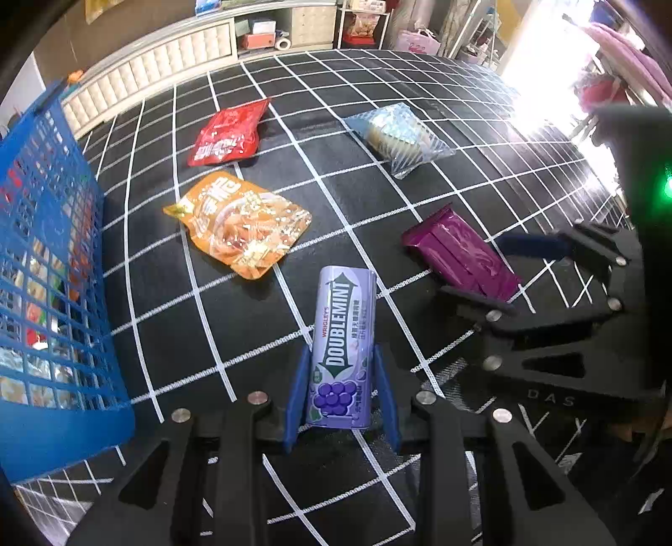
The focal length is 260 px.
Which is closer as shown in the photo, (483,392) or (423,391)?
(423,391)

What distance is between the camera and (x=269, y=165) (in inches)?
6.44

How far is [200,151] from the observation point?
0.161 meters

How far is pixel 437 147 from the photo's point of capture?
17.1cm

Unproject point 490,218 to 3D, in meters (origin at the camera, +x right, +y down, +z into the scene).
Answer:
(0.115, -0.048, 0.169)

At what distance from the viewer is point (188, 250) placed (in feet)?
0.440

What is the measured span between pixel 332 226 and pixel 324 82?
0.651 ft

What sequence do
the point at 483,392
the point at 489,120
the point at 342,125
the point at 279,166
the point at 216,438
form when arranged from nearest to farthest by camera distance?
1. the point at 216,438
2. the point at 483,392
3. the point at 279,166
4. the point at 342,125
5. the point at 489,120

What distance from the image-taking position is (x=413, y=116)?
0.172 metres

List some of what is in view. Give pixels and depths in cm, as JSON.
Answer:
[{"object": "purple Doublemint box", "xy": [342, 349], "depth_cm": 10.7}]

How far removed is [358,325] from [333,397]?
3.3cm

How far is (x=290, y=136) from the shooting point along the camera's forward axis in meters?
0.178

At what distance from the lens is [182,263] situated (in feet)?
0.429

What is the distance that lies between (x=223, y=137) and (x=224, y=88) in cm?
11.9

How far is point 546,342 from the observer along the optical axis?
0.078 meters

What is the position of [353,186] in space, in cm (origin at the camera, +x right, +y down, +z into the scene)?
(0.9, -6.3, 16.3)

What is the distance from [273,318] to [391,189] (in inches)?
4.46

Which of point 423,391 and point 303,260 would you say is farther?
point 303,260
